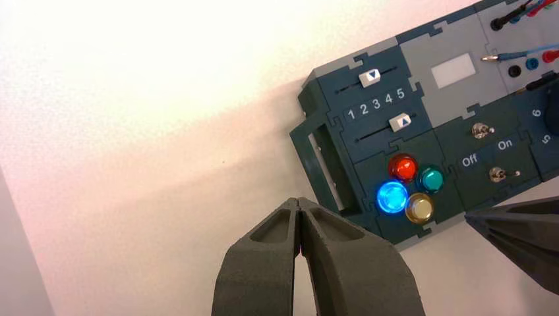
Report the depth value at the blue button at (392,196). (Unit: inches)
~11.8 inches.
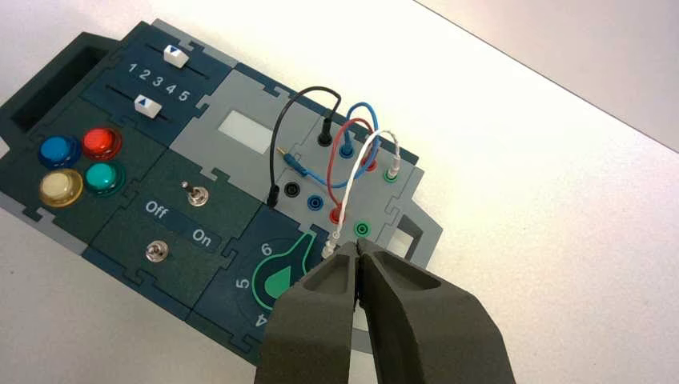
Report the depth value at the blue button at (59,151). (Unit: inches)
~11.0 inches.
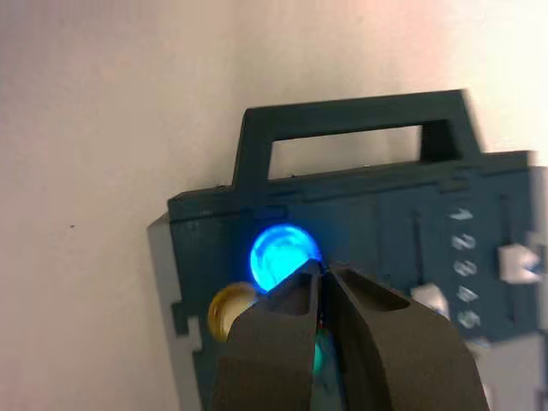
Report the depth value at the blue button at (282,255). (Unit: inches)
~6.6 inches.
